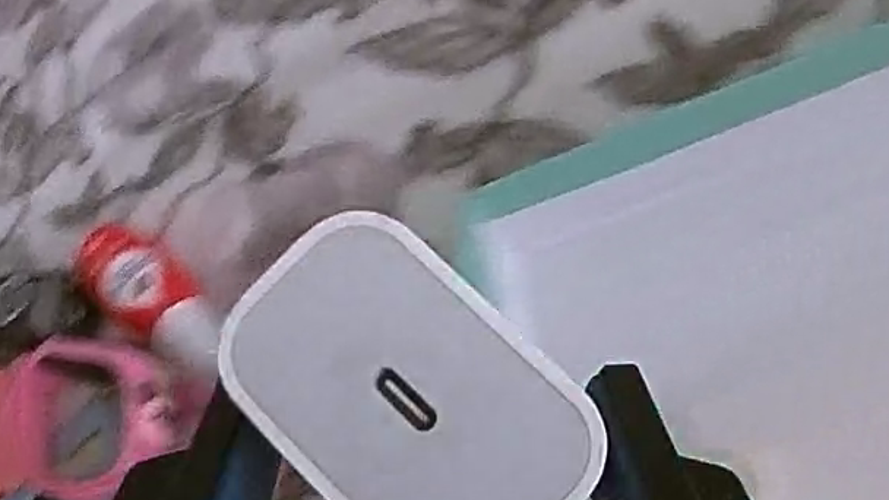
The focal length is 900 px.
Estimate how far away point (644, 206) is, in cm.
21.7
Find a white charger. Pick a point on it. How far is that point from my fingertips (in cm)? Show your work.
Where the fingertips would meet: pixel (428, 392), depth ≈ 12.9 cm
White charger: pixel (392, 385), depth ≈ 9.1 cm
Ahead = object depth - fingertip depth = 9.1 - 12.9 = -3.8 cm
Right of the fingertips ≈ -0.4 cm
Down from the fingertips ≈ -1.2 cm
Straight-line distance = √(ahead² + right² + down²) = √((-3.8)² + (-0.4)² + (-1.2)²) = 4.0 cm
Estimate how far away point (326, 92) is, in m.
0.293
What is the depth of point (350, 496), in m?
0.089
